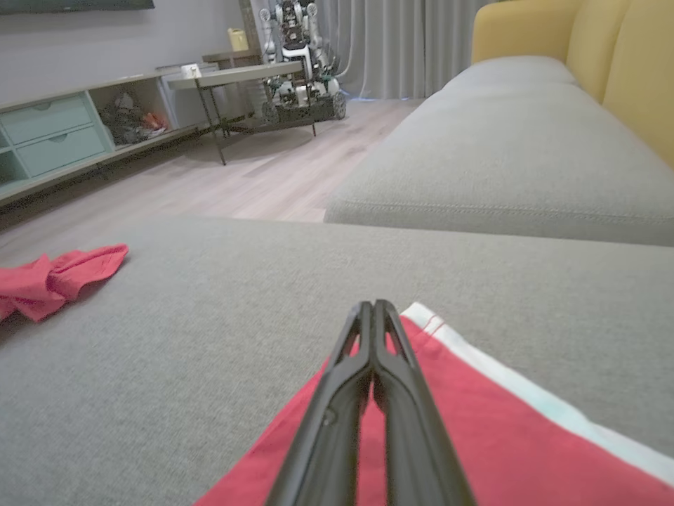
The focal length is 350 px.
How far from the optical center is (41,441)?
0.665ft

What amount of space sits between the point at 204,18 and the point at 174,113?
99.0cm

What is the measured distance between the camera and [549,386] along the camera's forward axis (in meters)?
0.170

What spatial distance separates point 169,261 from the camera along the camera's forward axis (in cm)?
36.8

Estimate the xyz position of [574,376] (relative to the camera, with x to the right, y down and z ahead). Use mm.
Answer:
(123, 64, 171)

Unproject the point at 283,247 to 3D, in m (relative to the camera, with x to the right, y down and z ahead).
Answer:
(-0.051, -0.005, 0.354)

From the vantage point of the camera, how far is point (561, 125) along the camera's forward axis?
62.3 cm

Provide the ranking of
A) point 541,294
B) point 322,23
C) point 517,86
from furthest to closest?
point 322,23 > point 517,86 > point 541,294

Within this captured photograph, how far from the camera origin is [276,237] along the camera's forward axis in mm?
380

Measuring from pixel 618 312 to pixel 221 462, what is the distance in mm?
242

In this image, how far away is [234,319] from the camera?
262mm

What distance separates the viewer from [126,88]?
2.275m

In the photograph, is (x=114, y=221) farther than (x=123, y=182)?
No

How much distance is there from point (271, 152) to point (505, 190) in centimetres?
187.3

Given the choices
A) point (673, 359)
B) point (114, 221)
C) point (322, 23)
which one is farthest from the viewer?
point (322, 23)

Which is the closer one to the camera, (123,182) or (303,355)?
(303,355)

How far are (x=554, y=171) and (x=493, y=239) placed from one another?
9.94 inches

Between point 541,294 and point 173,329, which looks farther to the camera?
point 173,329

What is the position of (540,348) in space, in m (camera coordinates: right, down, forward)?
(0.116, 0.055, 0.190)

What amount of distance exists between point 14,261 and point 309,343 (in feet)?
5.442

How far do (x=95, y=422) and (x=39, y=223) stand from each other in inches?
75.88

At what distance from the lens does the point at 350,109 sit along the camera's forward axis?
9.882 feet

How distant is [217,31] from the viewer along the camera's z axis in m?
2.805
